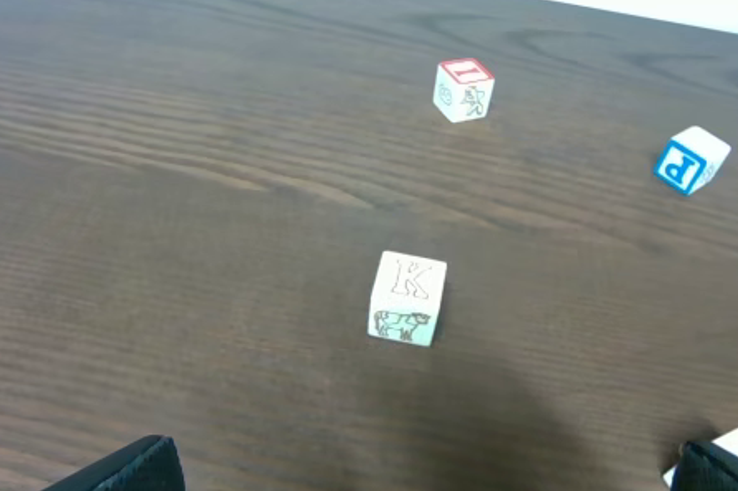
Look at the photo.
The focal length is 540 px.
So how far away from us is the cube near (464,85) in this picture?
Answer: 35.6 cm
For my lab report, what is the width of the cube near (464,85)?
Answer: 3.9 cm
